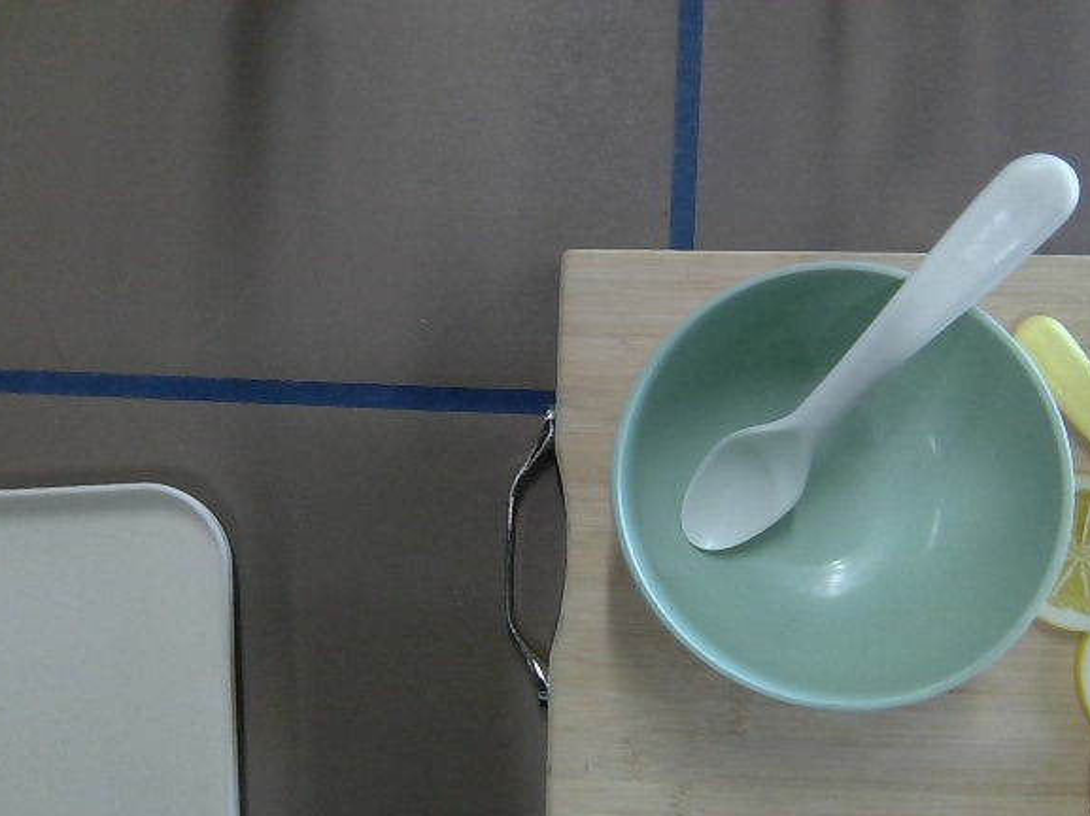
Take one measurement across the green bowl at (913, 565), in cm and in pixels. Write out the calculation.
Physical span ≈ 13.5 cm
Edges: (635, 387), (1050, 589)
Apparent span = √((1050 − 635)² + (589 − 387)²) = 462 px
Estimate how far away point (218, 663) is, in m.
0.357
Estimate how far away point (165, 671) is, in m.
0.358
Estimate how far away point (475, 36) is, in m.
0.367
